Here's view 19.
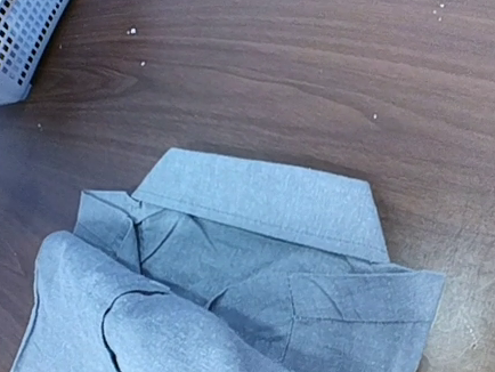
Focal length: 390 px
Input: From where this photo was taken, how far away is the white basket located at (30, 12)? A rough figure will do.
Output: 0.37 m
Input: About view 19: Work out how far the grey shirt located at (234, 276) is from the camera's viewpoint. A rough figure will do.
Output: 0.21 m
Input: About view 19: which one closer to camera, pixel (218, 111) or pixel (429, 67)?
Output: pixel (429, 67)
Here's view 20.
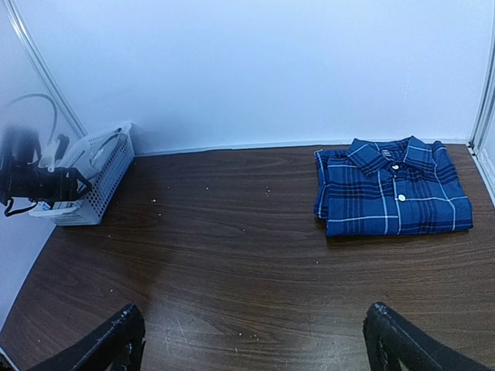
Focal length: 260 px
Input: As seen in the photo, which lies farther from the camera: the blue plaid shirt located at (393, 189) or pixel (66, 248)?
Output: pixel (66, 248)
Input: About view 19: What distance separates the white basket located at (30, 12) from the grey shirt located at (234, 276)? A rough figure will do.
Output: 0.39 m
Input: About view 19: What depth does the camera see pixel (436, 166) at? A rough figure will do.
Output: 0.19 m
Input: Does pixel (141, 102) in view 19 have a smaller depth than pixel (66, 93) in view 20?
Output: yes
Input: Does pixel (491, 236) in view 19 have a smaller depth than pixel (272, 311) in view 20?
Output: yes
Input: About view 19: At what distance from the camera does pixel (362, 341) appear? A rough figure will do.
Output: 0.17 m
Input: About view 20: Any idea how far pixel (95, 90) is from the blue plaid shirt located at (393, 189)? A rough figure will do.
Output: 0.80 m
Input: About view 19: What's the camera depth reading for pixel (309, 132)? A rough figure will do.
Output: 0.23 m
